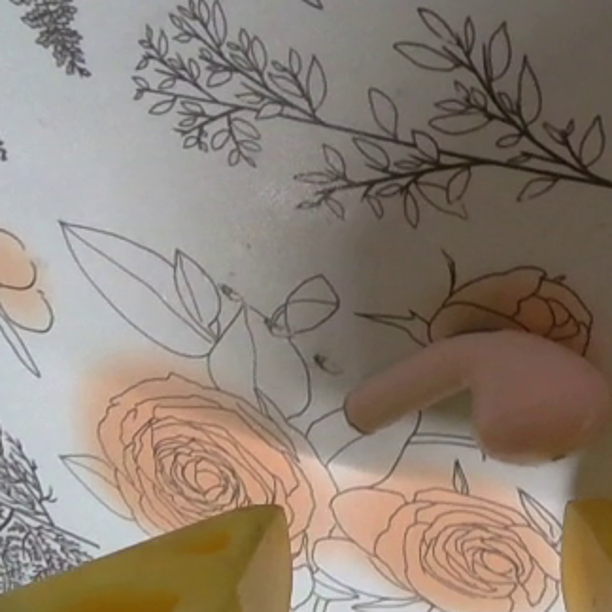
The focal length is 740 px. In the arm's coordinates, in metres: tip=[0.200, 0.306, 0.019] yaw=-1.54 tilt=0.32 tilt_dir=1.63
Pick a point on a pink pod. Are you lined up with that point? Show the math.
Pink pod: pixel (539, 397)
Going straight down, the gripper lands at: (444, 491)
Offset right in the picture ≈ 0.013 m
Offset up in the picture ≈ 0.024 m
Picture right, in the arm's axes = (cos(yaw), sin(yaw)) = (cos(-1.54), sin(-1.54)) = (0.031, -1.000)
Picture up, in the arm's axes = (-sin(yaw), cos(yaw)) = (1.000, 0.031)
Move = offset right × picture right + offset up × picture up = 0.013 × (0.031, -1.000) + 0.024 × (1.000, 0.031) = (0.024, -0.012) m
Goal = tip + move = (0.200, 0.306) + (0.024, -0.012) = (0.224, 0.294) m
Distance to move = √(0.024² + (-0.012)²) = 0.027 m
Lined up (within 0.02 m)? 0.027 ≥ 0.02, so no
